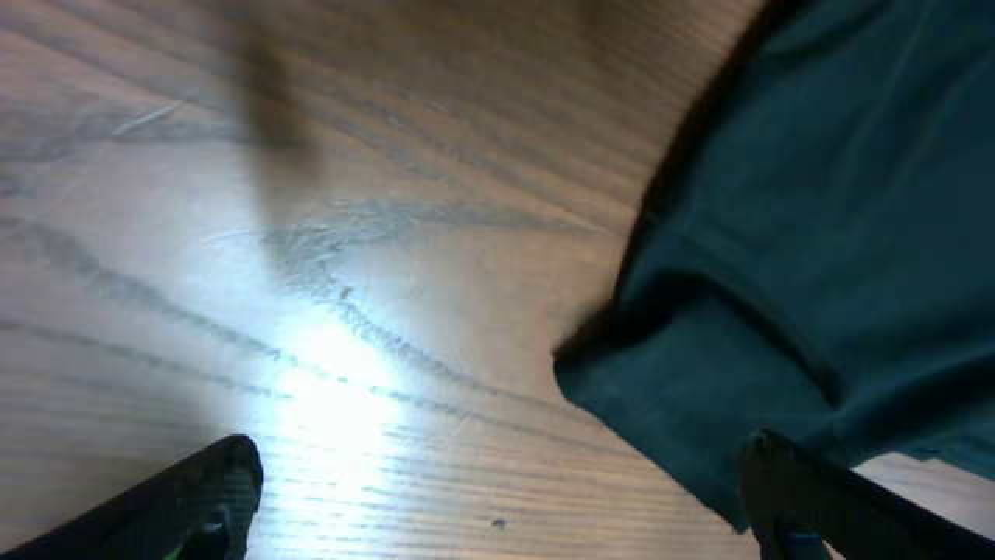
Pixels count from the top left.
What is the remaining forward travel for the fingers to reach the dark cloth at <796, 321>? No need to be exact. 13 centimetres more.
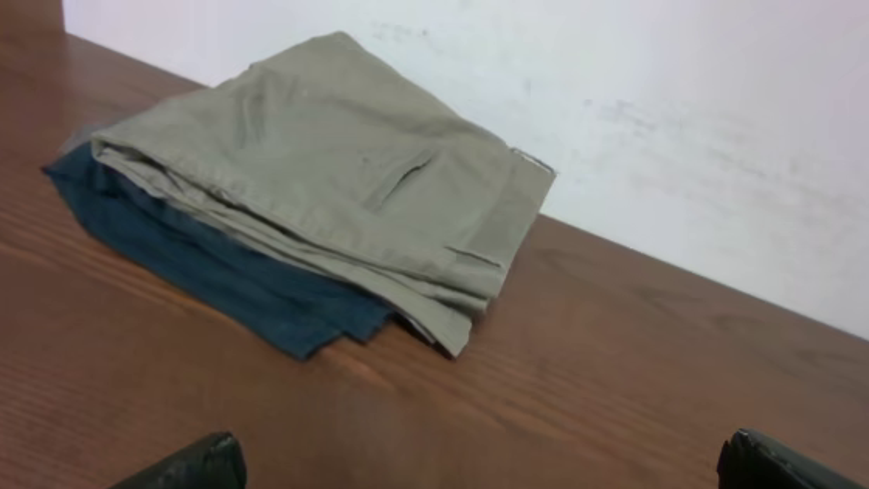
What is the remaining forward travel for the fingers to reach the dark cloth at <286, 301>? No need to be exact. 21 centimetres more.
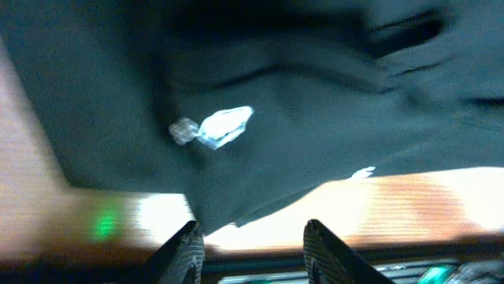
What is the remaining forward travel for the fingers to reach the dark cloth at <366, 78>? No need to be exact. 9 centimetres more.
